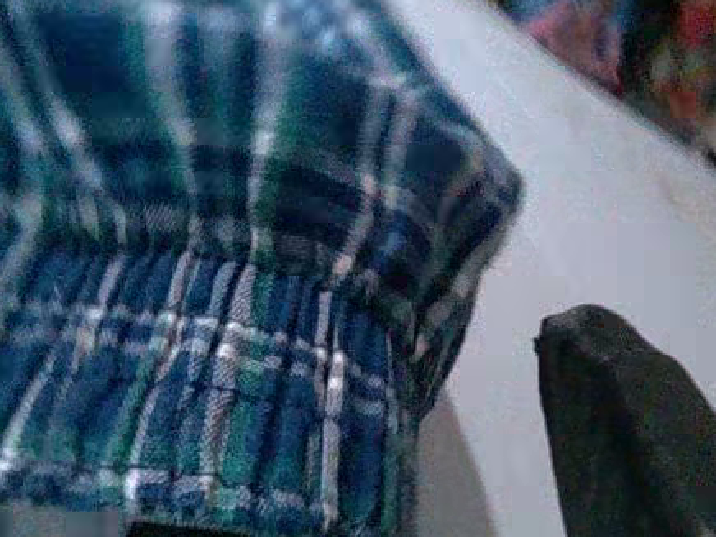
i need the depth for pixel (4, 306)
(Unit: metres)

Somewhere near 0.076 m.

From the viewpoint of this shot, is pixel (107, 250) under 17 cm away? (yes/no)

Yes.

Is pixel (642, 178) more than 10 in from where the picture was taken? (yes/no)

Yes.

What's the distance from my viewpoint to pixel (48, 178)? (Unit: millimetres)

Somewhere near 81 mm.

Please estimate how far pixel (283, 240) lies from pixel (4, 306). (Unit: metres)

It comes to 0.032 m.

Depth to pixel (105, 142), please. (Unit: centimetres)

Approximately 8.1 cm.

